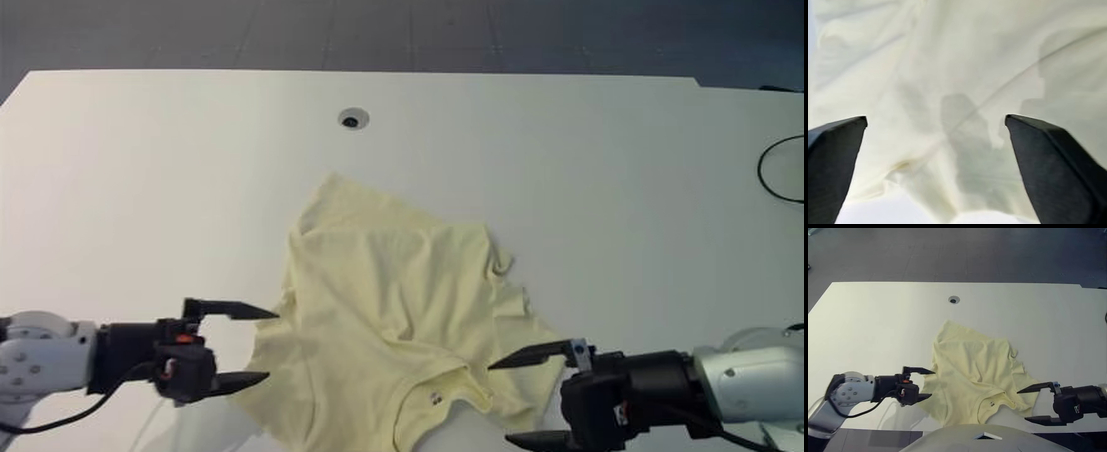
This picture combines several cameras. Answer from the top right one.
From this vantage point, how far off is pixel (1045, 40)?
It's 14.4 centimeters away.

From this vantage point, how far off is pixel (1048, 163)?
It's 6.6 centimeters away.

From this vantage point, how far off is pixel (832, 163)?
It's 6.8 centimeters away.

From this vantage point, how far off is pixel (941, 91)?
It's 17.1 centimeters away.

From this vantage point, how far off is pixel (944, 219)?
It's 14.3 centimeters away.

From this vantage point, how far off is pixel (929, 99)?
It's 17.3 centimeters away.

